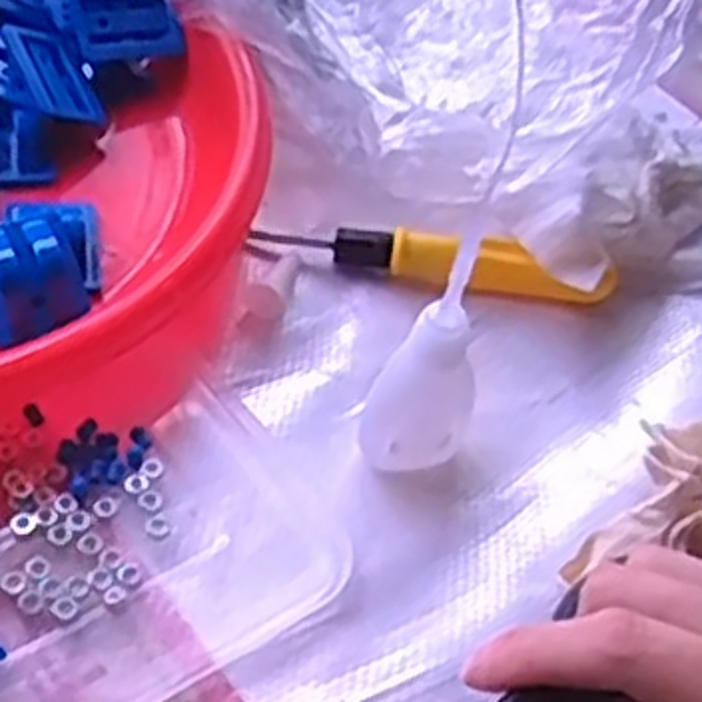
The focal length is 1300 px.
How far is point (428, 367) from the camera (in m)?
0.382
